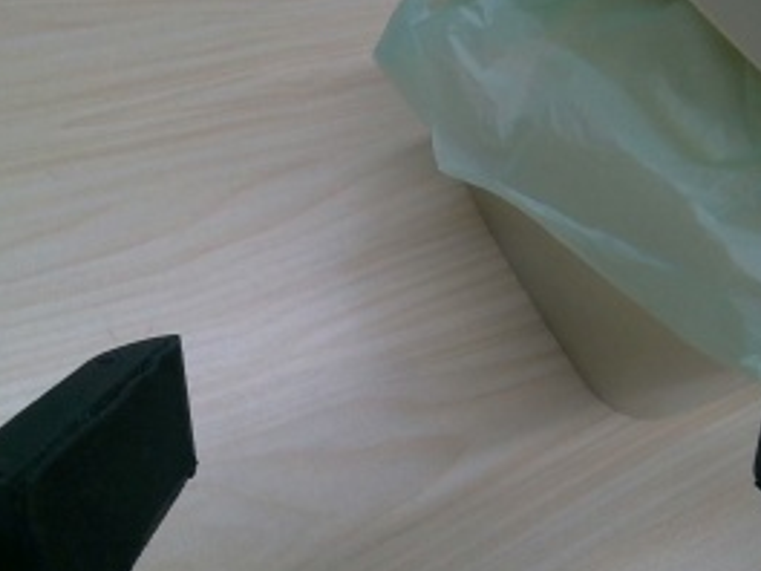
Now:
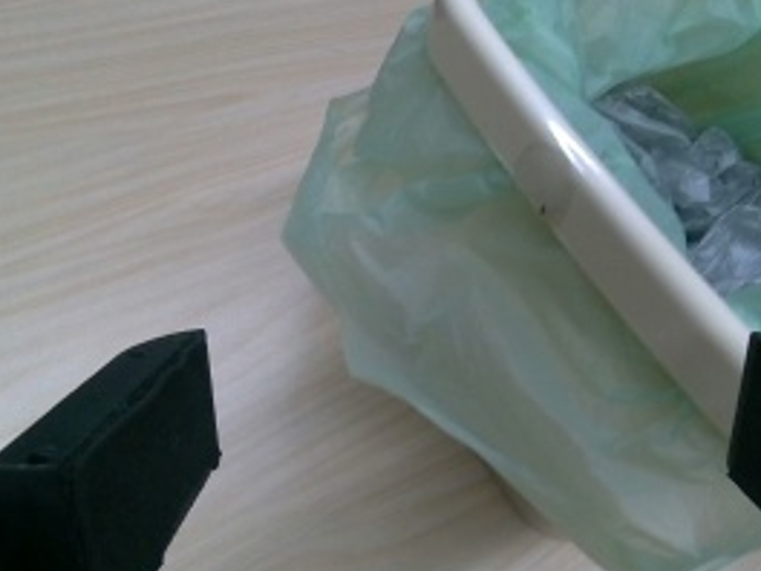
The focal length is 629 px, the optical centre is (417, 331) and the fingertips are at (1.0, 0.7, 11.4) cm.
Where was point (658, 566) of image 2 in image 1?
out of view
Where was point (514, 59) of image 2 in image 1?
out of view
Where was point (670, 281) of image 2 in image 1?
out of view
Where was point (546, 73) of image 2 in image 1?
out of view
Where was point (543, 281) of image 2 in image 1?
[658, 41]
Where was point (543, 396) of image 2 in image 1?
[652, 156]
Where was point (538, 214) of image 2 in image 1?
out of view
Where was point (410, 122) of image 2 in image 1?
out of view
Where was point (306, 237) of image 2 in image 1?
[401, 44]
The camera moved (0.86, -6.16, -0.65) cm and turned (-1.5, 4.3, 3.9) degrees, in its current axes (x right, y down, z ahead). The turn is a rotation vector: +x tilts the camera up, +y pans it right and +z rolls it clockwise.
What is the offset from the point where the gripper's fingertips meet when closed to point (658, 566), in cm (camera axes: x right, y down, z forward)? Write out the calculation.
Match in image 1: out of view, so can't triangulate
Estimated depth ≈ 14.4 cm
Right of the camera = (x - centre x) · depth / focal length = (658 - 417) · 14.4 / 629 = 5.5 cm
Down from the camera = (y - centre y) · depth / focal length = (566 - 331) · 14.4 / 629 = 5.4 cm
Offset = (right, down, depth) - fingertips = (5.5, 5.4, 14.4) - (1.0, 0.7, 11.4) = (4.5, 4.7, 3.0) cm
Would the fingertips close on that exact spot? no
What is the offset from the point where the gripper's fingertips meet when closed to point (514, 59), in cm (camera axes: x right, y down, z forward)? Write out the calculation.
Match in image 1: out of view, so can't triangulate
Estimated depth ≈ 14.7 cm
Right of the camera = (x - centre x) · depth / focal length = (514 - 417) · 14.7 / 629 = 2.3 cm
Down from the camera = (y - centre y) · depth / focal length = (59 - 331) · 14.7 / 629 = -6.4 cm
Offset = (right, down, depth) - fingertips = (2.3, -6.4, 14.7) - (1.0, 0.7, 11.4) = (1.3, -7.1, 3.3) cm
Would the fingertips close on that exact spot? no
